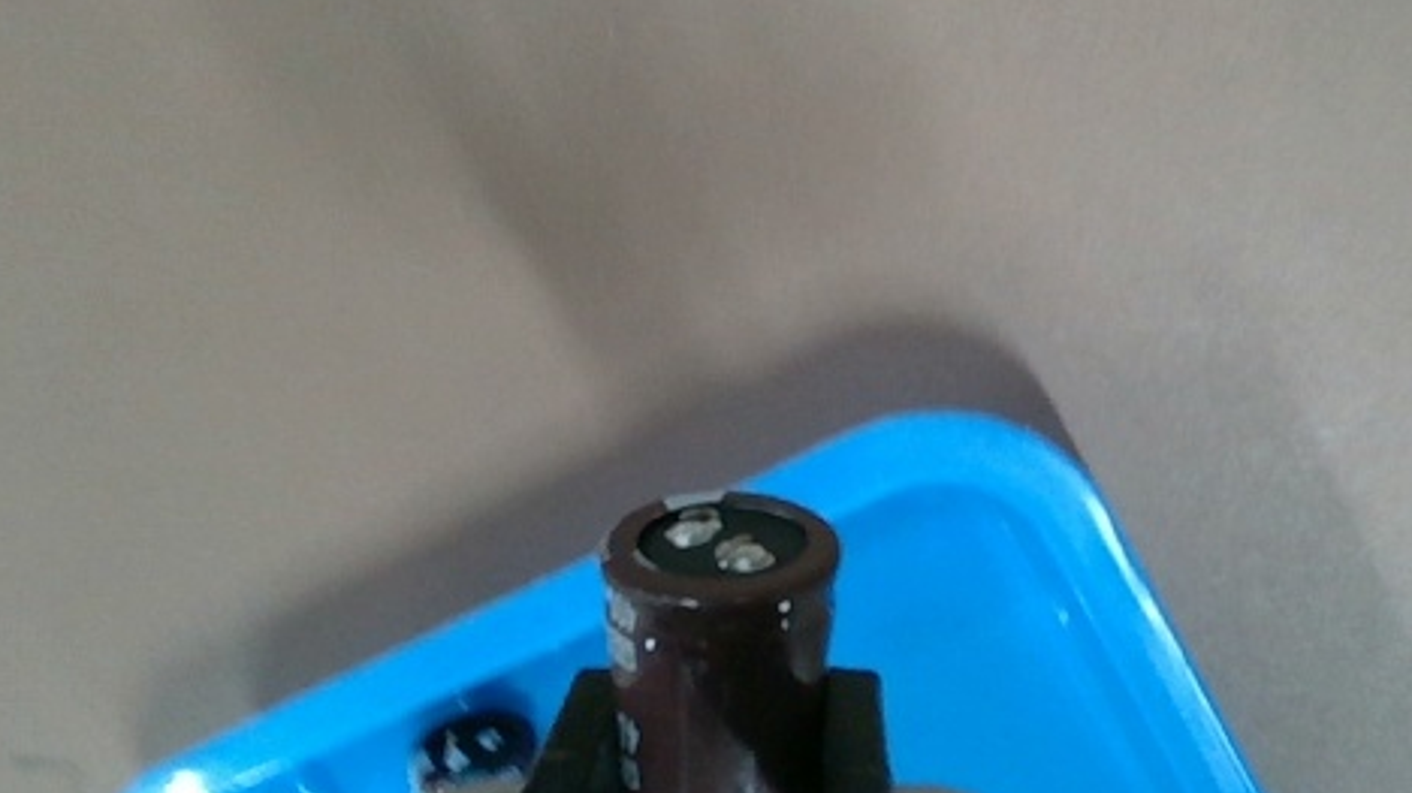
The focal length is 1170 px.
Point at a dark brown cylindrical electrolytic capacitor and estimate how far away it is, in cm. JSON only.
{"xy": [716, 580], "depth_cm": 13.8}
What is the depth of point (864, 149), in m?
0.242
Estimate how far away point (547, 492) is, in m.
0.275
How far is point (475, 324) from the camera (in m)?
0.264
